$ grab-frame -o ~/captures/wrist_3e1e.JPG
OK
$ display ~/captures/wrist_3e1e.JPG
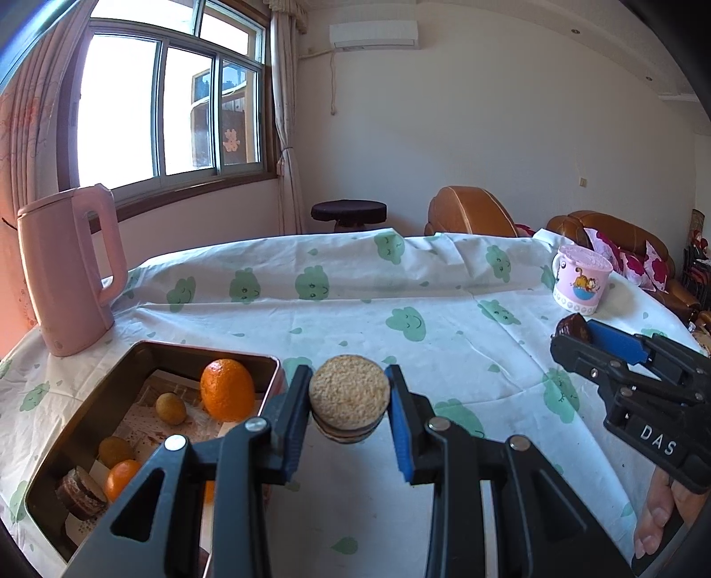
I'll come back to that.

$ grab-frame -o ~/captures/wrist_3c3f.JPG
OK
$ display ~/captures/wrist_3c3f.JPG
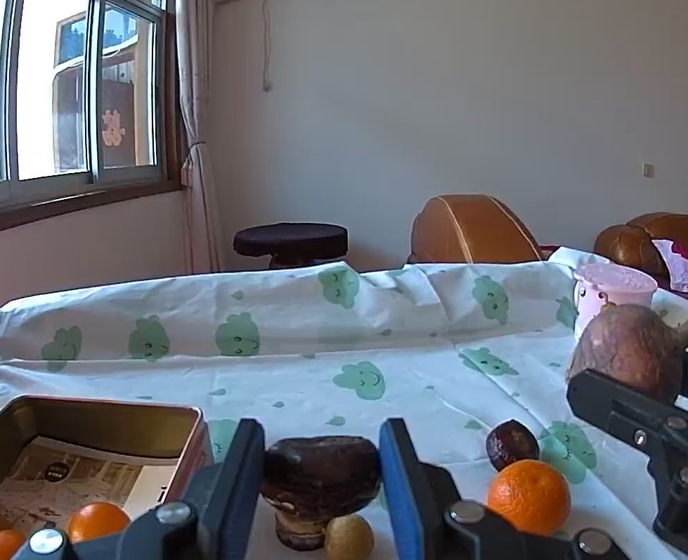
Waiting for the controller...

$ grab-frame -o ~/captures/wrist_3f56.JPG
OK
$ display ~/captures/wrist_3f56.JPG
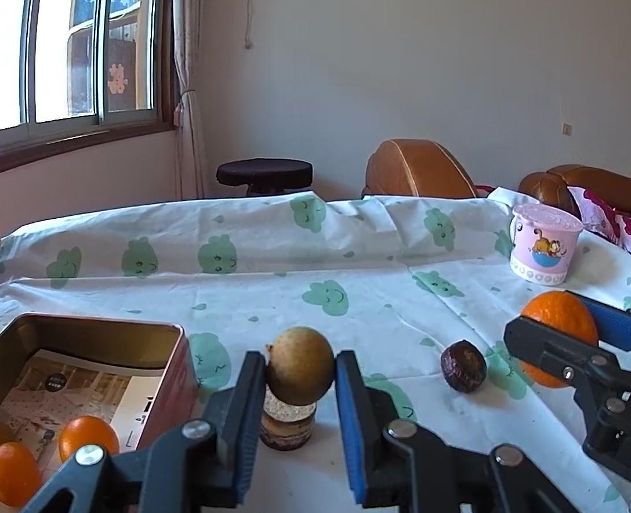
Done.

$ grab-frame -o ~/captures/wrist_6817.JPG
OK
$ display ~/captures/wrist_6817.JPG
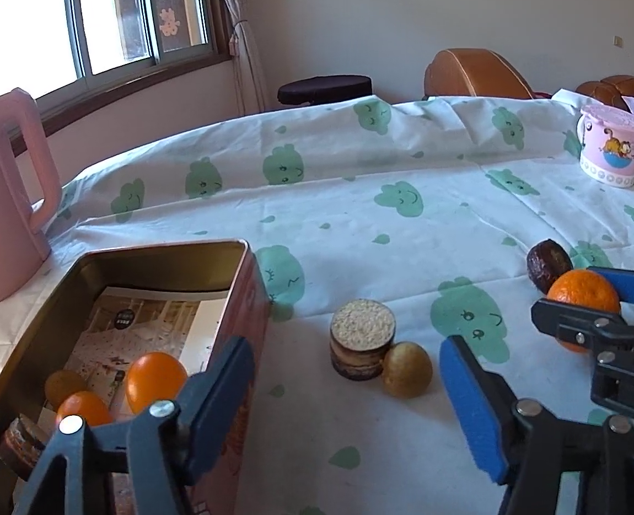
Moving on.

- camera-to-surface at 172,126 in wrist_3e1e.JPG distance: 104.5 cm
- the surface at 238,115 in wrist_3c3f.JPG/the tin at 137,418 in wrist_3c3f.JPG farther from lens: the surface at 238,115 in wrist_3c3f.JPG
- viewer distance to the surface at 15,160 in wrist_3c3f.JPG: 113.2 cm
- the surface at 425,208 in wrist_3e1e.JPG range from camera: 229.1 cm
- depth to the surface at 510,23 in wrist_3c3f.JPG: 218.3 cm
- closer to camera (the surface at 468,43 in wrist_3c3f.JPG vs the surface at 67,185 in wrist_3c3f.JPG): the surface at 67,185 in wrist_3c3f.JPG
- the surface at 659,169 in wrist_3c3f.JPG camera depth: 226.9 cm
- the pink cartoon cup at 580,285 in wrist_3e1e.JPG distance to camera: 28.8 cm
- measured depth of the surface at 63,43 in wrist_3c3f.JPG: 133.5 cm
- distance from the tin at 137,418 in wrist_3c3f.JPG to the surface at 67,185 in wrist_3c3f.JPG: 163.7 cm
